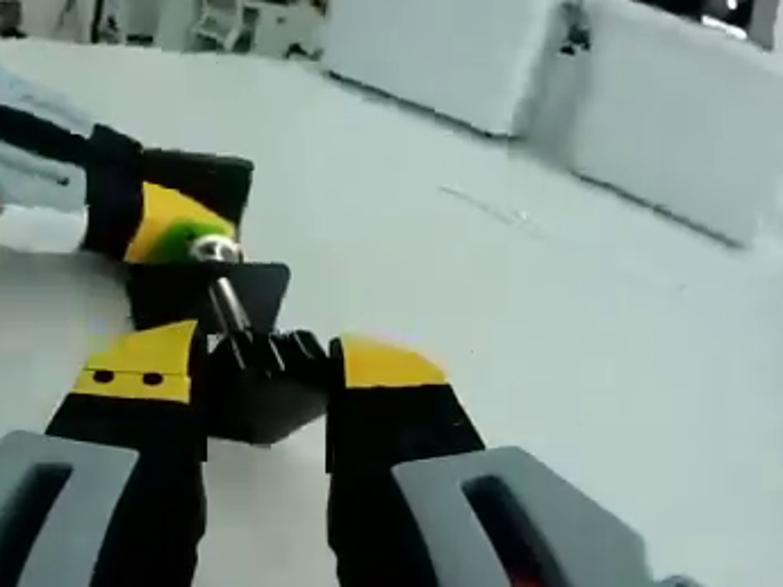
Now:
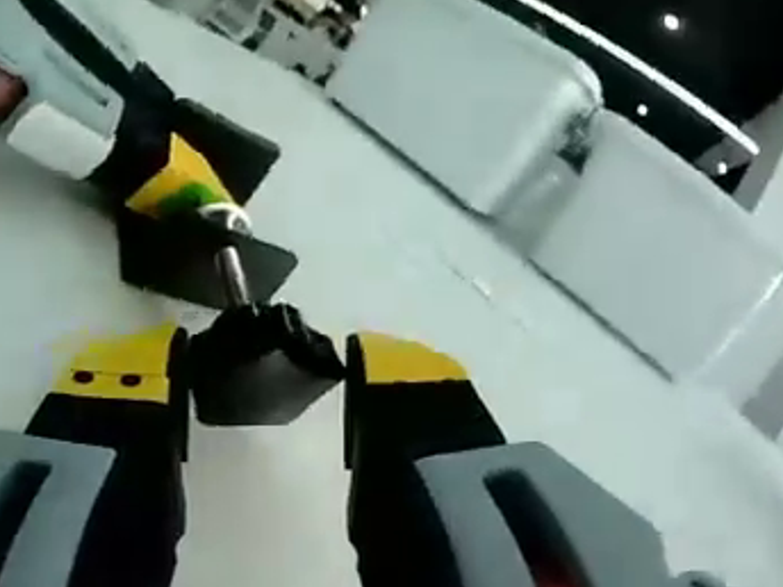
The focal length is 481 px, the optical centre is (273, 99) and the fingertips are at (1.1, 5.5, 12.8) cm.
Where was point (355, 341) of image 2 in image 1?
[337, 346]
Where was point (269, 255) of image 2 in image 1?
[261, 275]
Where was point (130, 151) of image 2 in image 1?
[106, 215]
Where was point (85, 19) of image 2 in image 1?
[31, 108]
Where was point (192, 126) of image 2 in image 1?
[161, 169]
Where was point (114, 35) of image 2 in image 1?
[63, 111]
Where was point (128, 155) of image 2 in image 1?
[106, 220]
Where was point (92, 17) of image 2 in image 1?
[37, 103]
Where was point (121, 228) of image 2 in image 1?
[129, 281]
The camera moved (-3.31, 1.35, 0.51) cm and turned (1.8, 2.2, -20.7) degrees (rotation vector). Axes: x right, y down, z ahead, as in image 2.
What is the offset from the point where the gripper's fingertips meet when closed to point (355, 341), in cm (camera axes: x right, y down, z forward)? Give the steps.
In image 1: (337, 346)
Lens distortion: too large to triangulate
Depth ≈ 9.6 cm
Right of the camera ≈ 1.8 cm
Down from the camera ≈ 5.4 cm
From the fingertips = (right, down, depth) - fingertips = (1.8, 5.4, 9.6) - (1.1, 5.5, 12.8) = (0.7, -0.1, -3.2) cm
Between the fingers? maybe
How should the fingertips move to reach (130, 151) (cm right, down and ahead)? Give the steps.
In image 1: (106, 215)
Lens distortion: too large to triangulate
Depth ≈ 15.1 cm
Right of the camera = (x - centre x) * depth / focal length = (130 - 273) * 15.1 / 481 = -4.5 cm
Down from the camera = (y - centre y) * depth / focal length = (151 - 99) * 15.1 / 481 = 1.6 cm
From the fingertips = (right, down, depth) - fingertips = (-4.5, 1.6, 15.1) - (1.1, 5.5, 12.8) = (-5.6, -3.9, 2.3) cm
Between the fingers? no
